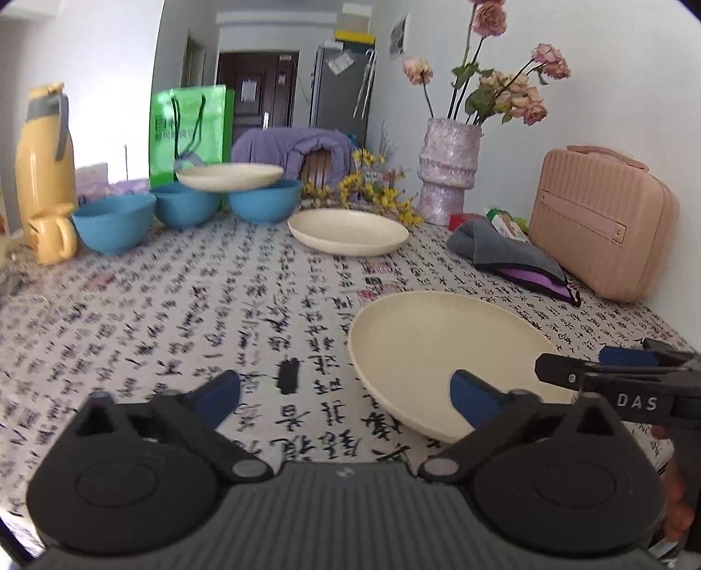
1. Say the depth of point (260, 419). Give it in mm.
201 mm.
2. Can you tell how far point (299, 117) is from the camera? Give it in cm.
420.2 cm.
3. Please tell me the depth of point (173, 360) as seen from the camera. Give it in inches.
9.4 in.
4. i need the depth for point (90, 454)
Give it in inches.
1.9 in.
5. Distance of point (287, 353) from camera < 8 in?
Nope.
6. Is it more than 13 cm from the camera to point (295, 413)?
Yep.
